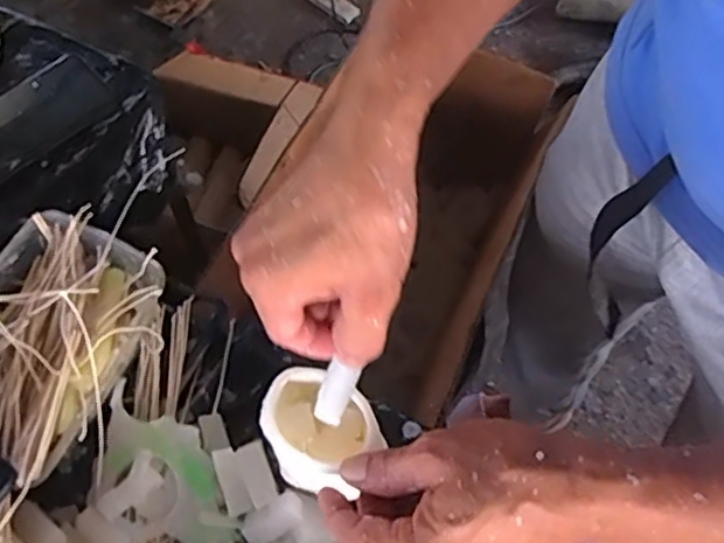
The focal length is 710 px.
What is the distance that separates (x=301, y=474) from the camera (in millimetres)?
450

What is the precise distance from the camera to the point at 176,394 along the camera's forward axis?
1.692 ft

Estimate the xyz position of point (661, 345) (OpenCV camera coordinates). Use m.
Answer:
(0.515, 0.125, 1.267)

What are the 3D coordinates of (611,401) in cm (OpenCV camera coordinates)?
(41.5, 21.5, 122.8)

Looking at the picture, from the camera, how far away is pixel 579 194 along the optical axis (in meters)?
0.553

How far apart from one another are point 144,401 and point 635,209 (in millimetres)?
361

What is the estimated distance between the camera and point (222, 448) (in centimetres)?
49.0

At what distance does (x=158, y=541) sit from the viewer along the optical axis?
476 mm

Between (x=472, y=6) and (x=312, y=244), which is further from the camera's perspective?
(x=472, y=6)

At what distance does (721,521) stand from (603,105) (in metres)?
0.302

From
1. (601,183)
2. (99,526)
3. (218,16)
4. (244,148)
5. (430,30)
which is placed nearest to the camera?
(430,30)

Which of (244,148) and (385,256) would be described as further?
(244,148)

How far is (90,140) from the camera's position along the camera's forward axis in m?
0.552

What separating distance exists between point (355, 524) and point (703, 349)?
0.282 metres

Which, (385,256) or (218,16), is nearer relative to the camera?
(385,256)

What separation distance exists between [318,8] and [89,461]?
1.267 m

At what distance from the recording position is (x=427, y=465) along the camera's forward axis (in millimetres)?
355

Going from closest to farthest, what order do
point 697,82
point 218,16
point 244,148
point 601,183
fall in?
1. point 697,82
2. point 601,183
3. point 244,148
4. point 218,16

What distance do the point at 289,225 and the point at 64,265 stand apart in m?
0.229

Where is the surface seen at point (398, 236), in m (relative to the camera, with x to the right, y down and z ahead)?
(0.017, -0.017, 0.340)

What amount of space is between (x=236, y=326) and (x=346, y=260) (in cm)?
22.7

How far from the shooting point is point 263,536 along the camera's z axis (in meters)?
0.479

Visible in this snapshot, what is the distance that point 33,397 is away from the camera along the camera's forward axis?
17.86 inches
